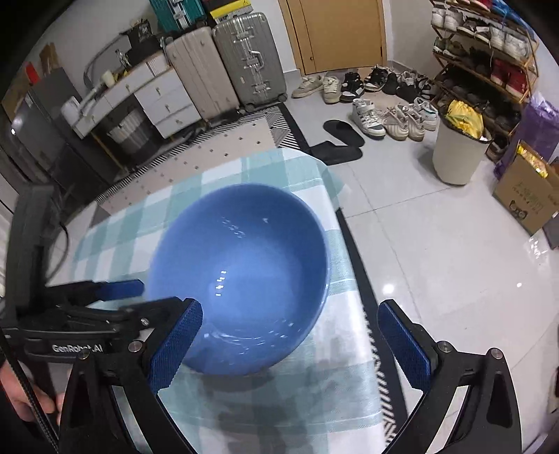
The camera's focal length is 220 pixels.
Are the camera and pixel (433, 156) separated by more than 1100 mm?
Answer: Nope
Are the camera and pixel (319, 232) separated by more than 200 mm?
Answer: Nope
Are the camera and pixel (411, 219) separated by more than 2000 mm?
Answer: Nope
Are the camera and pixel (335, 113) separated by more than 2000 mm?
Answer: Nope
Are the camera and pixel (327, 97) separated by more than 600 mm?
Answer: Yep
Are the camera and pixel (184, 164) separated by more than 3000 mm?
Answer: Nope
Estimate the distance that separates pixel (304, 143) and pixel (411, 219).
Answer: It's about 633 mm.
